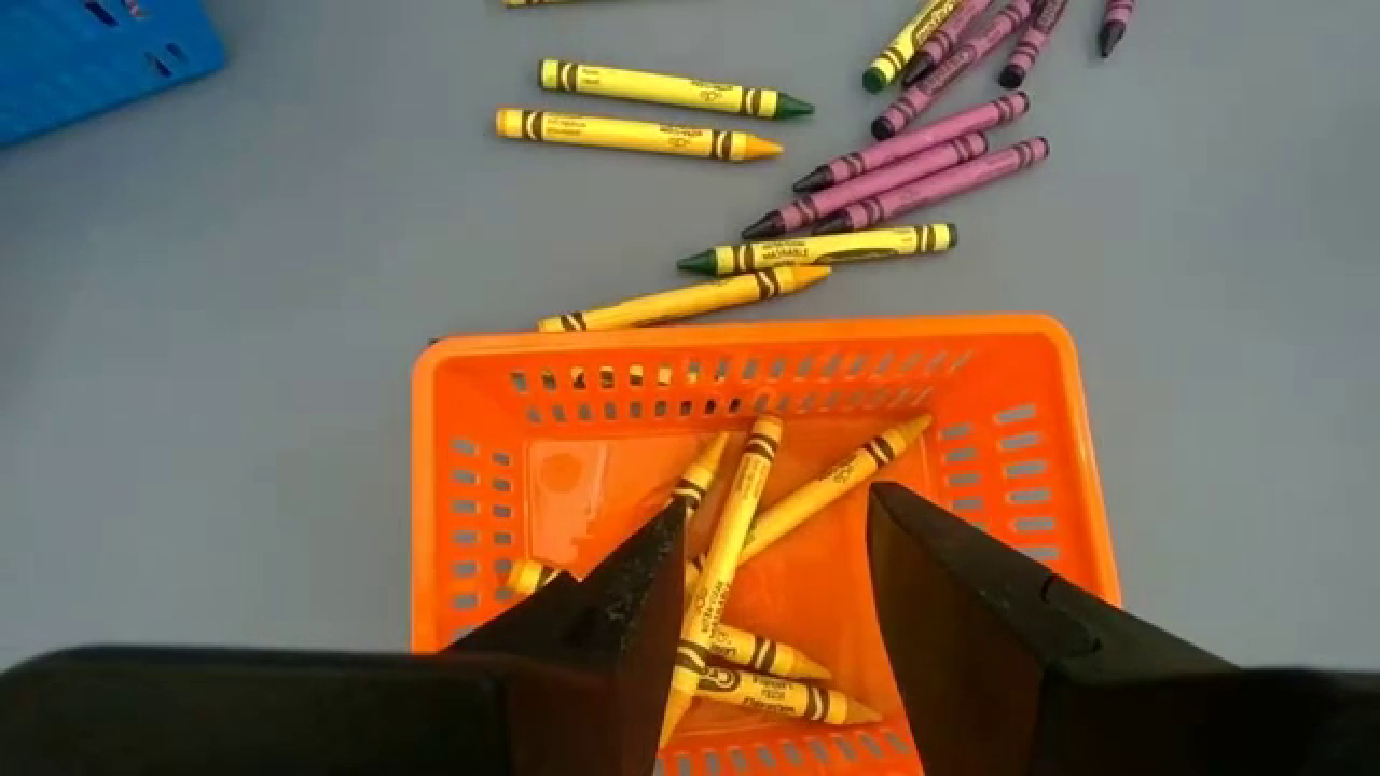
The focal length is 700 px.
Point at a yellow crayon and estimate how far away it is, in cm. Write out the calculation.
Position in the image: (525, 126)
Opposite edges: (496, 121), (781, 151)
Apparent size = √((781 - 496)² + (151 - 121)²) = 287 px
True size ≈ 9.2 cm
Distance = focal length × true size / apparent size = 700 × 9.2 / 287 = 22.4 cm
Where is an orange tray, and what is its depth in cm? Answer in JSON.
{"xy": [563, 419], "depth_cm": 19.4}
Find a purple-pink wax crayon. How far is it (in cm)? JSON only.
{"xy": [865, 214], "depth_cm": 22.5}
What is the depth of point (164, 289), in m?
0.203
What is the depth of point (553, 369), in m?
0.163
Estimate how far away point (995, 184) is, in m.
0.240
